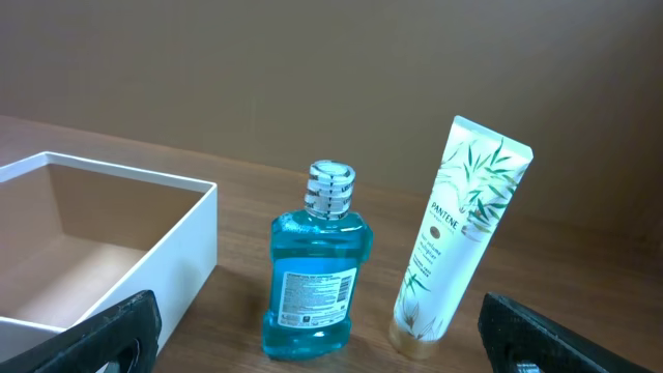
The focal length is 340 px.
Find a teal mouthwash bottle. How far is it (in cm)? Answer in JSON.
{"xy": [321, 233], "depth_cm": 23.2}
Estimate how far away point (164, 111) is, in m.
0.62
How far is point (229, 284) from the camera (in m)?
0.35
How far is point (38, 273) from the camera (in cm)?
32.8
